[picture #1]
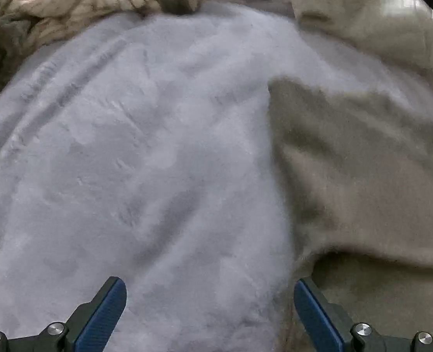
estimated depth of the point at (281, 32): 28.9 centimetres.
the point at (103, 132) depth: 18.4 centimetres.
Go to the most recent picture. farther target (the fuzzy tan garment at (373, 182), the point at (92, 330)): The fuzzy tan garment at (373, 182).
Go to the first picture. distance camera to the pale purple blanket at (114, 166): 16.9 centimetres.
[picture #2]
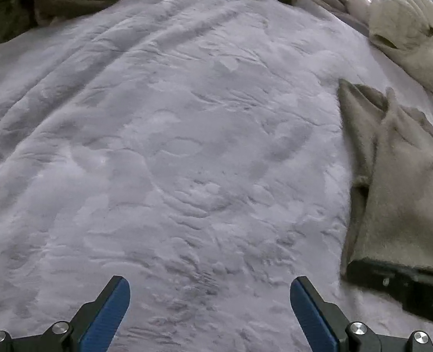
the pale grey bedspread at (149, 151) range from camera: 18.5 centimetres.
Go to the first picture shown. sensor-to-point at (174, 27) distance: 28.1 centimetres.
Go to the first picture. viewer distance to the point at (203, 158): 18.1 centimetres.
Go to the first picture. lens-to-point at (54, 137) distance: 17.8 centimetres.
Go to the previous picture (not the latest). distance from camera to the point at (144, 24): 28.1 centimetres.
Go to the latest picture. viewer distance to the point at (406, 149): 23.0 centimetres.
